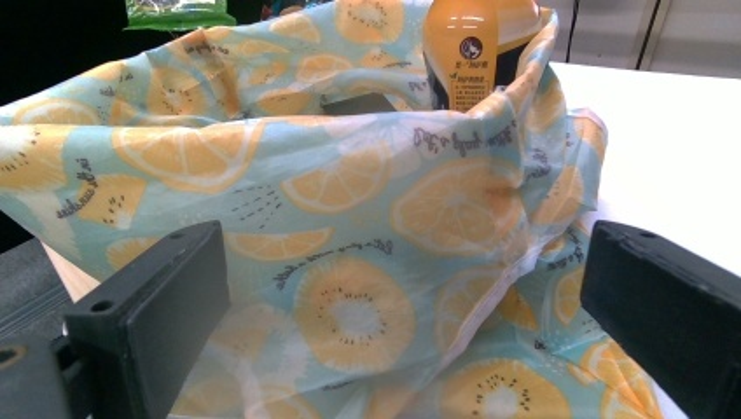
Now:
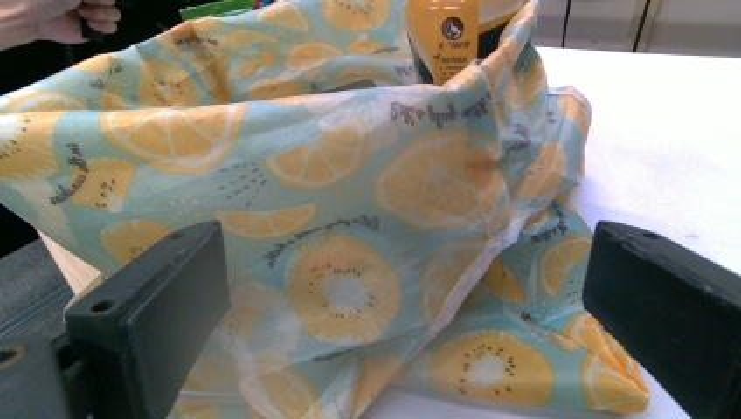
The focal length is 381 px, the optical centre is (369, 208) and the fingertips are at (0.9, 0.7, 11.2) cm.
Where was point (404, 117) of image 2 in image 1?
[427, 144]
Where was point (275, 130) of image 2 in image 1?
[292, 152]
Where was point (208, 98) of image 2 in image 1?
[217, 107]
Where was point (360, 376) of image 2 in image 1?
[370, 406]
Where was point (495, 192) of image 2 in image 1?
[514, 220]
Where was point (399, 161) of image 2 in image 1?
[418, 187]
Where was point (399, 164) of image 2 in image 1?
[418, 190]
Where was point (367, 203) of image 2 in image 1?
[383, 227]
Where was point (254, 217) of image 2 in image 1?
[266, 240]
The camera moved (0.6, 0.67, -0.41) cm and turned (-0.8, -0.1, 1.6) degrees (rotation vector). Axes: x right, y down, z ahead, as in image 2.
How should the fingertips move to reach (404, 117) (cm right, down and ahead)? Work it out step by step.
Match in image 1: (427, 144)
Lens distortion: small
With the camera's turn undone = (427, 144) rotated by (0.8, 0.1, -1.6) degrees = (426, 137)
Shift in x = 426 - 404 = 22 px
Pixels from centre = 426 - 369 = 57 px
Depth = (focal length × move right - pixels from centre × move ahead) / shift = (381 × 0.6 - 57 × (-0.41)) / 22 = (228.6 - (-23.37)) / 22 = 251.97 / 22 = 11.5 cm
Right of the camera = (x - centre x) × depth / focal length = (404 - 369) × 11.5 / 381 = 1.1 cm
Down from the camera = (y - centre y) × depth / focal length = (117 - 208) × 11.5 / 381 = -2.7 cm
From the fingertips = (right, down, depth) - fingertips = (1.1, -2.7, 11.5) - (0.9, 0.7, 11.2) = (0.2, -3.4, 0.3) cm
Between the fingers? no
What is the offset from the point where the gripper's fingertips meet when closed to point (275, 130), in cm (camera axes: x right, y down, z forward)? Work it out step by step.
Match in image 1: (292, 152)
Lens distortion: small
With the camera's turn undone = (292, 152) rotated by (0.8, 0.1, -1.6) degrees = (291, 149)
Shift in y = 149 - 130 = 19 px
Pixels from centre = 149 - 208 = -59 px
Depth = (focal length × move down - pixels from centre × move ahead) / shift = (381 × 0.67 - (-59) × (-0.41)) / 19 = (255.27 - 24.19) / 19 = 231.08 / 19 = 12.2 cm
Right of the camera = (x - centre x) × depth / focal length = (275 - 369) × 12.2 / 381 = -3.0 cm
Down from the camera = (y - centre y) × depth / focal length = (130 - 208) × 12.2 / 381 = -2.5 cm
From the fingertips = (right, down, depth) - fingertips = (-3.0, -2.5, 12.2) - (0.9, 0.7, 11.2) = (-3.9, -3.2, 1.0) cm
Between the fingers? no
